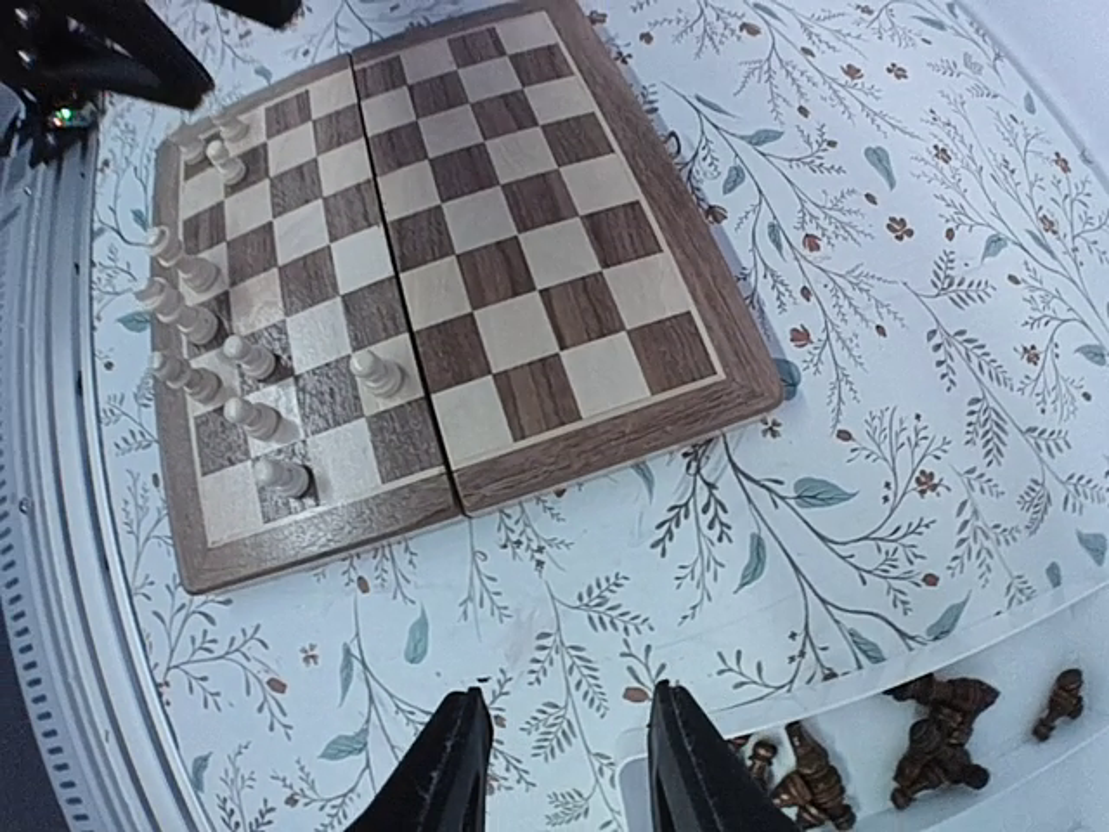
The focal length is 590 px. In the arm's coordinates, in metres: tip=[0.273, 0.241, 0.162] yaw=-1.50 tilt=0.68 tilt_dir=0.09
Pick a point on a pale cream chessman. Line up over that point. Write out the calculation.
Pale cream chessman: pixel (260, 420)
Spot straight below the gripper: (570, 618)
Offset right in the image: about -0.132 m
Offset up in the image: about 0.085 m
Image right, in the arm's axes = (cos(yaw), sin(yaw)) = (cos(-1.50), sin(-1.50)) = (0.071, -0.997)
Image up, in the arm's axes = (-sin(yaw), cos(yaw)) = (0.997, 0.071)
Move = offset right * image right + offset up * image up = -0.132 * (0.071, -0.997) + 0.085 * (0.997, 0.071) = (0.075, 0.138) m
Goal = tip + move = (0.273, 0.241) + (0.075, 0.138) = (0.348, 0.379) m
Length of the move = sqrt(0.075^2 + 0.138^2) = 0.157 m
Already lined up (within 0.02 m)? 0.157 >= 0.02, so no
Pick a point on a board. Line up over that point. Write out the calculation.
Board: pixel (463, 207)
Spot straight below the gripper: (570, 618)
Offset right in the image: about -0.045 m
Offset up in the image: about 0.188 m
Image right, in the arm's axes = (cos(yaw), sin(yaw)) = (cos(-1.50), sin(-1.50)) = (0.071, -0.997)
Image up, in the arm's axes = (-sin(yaw), cos(yaw)) = (0.997, 0.071)
Move = offset right * image right + offset up * image up = -0.045 * (0.071, -0.997) + 0.188 * (0.997, 0.071) = (0.184, 0.058) m
Goal = tip + move = (0.273, 0.241) + (0.184, 0.058) = (0.457, 0.299) m
Length of the move = sqrt(0.184^2 + 0.058^2) = 0.193 m
Already lined up (within 0.02 m)? 0.193 >= 0.02, so no
